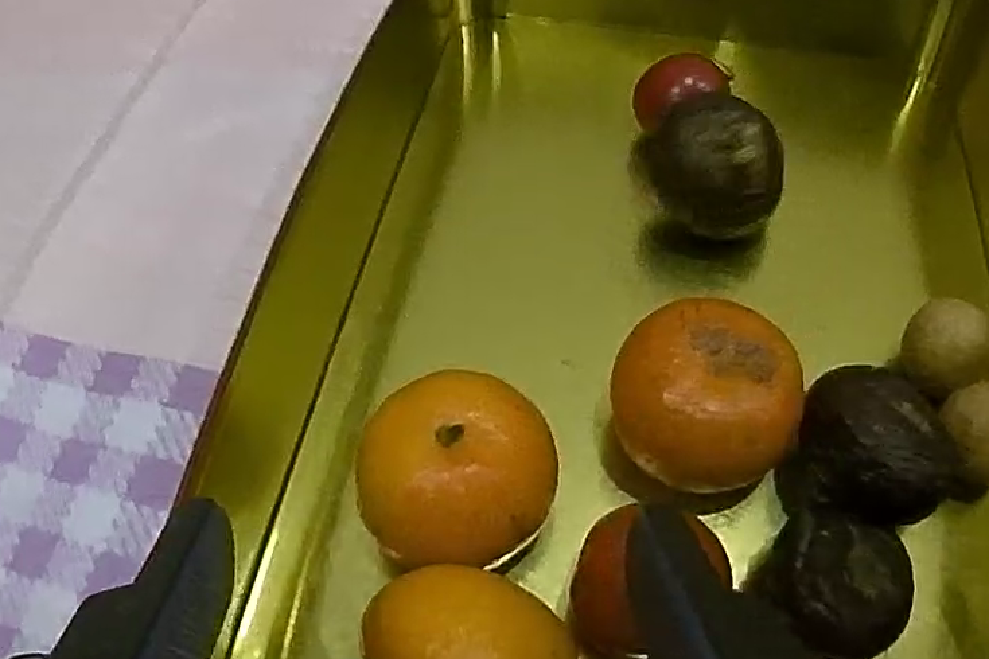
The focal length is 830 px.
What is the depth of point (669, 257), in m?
0.21
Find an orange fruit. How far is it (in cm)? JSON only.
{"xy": [455, 466], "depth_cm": 15.3}
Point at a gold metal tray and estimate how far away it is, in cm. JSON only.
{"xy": [470, 217], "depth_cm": 22.9}
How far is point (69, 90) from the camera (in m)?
0.29
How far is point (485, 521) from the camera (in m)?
0.15
